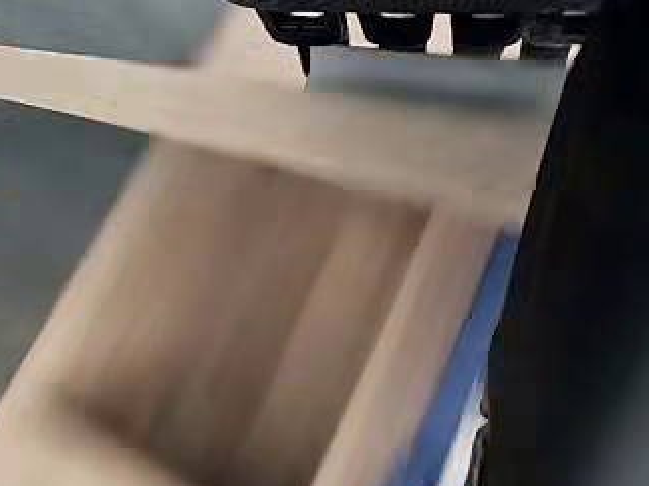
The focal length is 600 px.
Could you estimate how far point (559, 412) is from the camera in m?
0.056

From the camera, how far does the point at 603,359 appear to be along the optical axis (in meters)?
0.051

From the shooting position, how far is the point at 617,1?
0.046 metres

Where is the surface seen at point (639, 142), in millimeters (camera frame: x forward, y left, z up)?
(44, -25, 8)

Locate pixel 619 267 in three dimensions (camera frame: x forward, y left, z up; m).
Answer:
(0.048, -0.025, -0.002)

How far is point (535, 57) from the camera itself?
0.102 m

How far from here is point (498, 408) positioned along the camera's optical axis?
2.57 inches

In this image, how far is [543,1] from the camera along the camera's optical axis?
6.6 centimetres

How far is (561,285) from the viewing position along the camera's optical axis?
53 mm

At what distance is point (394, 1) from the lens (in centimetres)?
7.3

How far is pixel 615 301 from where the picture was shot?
0.159 feet
